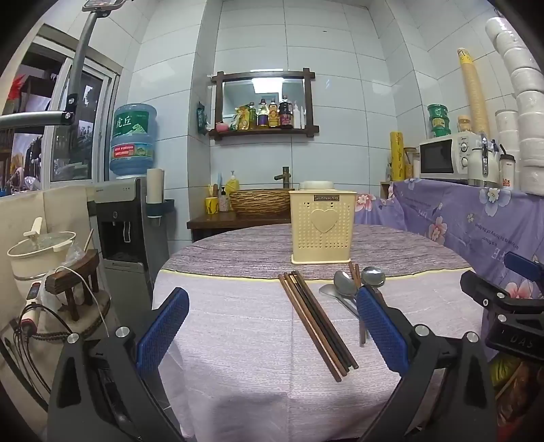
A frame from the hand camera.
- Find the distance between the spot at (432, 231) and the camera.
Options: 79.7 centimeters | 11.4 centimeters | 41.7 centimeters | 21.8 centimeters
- 79.7 centimeters
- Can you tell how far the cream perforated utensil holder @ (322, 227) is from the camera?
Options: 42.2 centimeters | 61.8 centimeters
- 42.2 centimeters
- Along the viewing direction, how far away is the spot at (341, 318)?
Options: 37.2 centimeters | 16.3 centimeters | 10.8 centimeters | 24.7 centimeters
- 24.7 centimeters
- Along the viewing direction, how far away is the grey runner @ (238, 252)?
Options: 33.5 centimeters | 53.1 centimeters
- 53.1 centimeters
